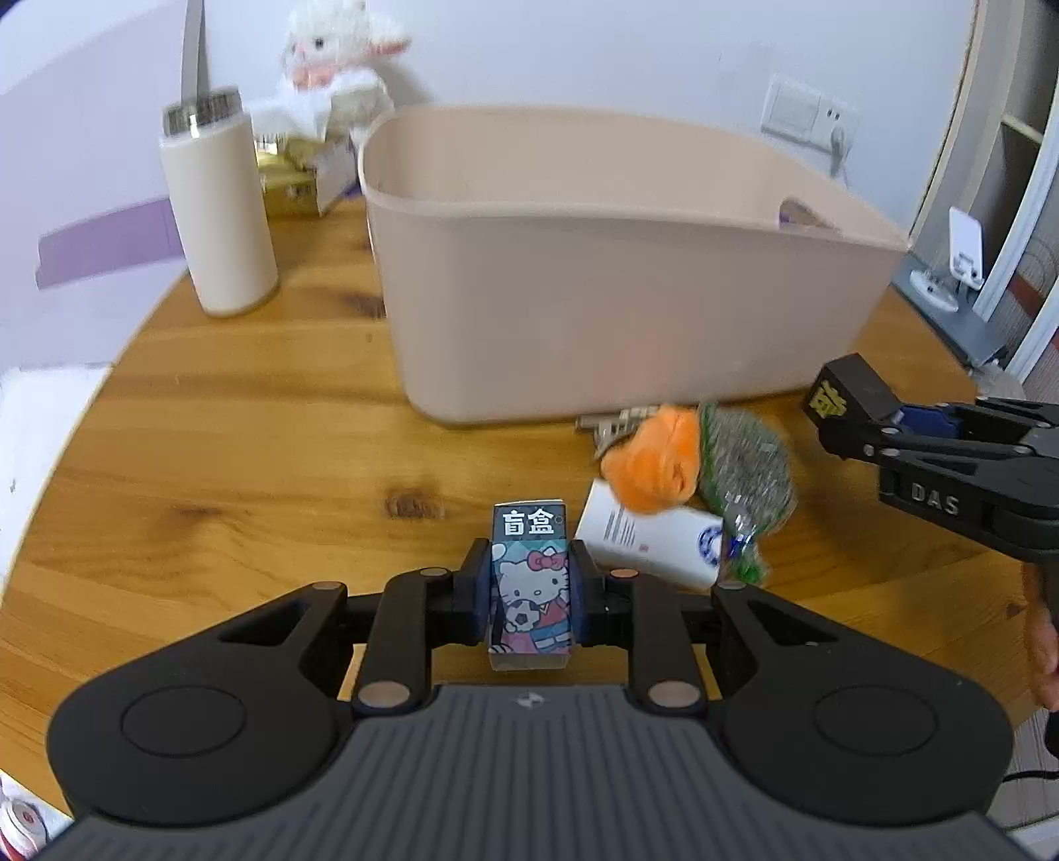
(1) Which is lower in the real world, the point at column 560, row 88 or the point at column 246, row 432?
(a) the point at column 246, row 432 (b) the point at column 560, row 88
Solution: (a) the point at column 246, row 432
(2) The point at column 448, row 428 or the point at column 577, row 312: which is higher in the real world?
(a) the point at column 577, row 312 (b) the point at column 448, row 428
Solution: (a) the point at column 577, row 312
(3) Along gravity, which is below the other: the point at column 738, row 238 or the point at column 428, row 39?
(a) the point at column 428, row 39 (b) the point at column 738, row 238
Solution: (b) the point at column 738, row 238
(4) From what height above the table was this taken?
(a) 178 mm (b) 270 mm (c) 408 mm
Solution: (a) 178 mm
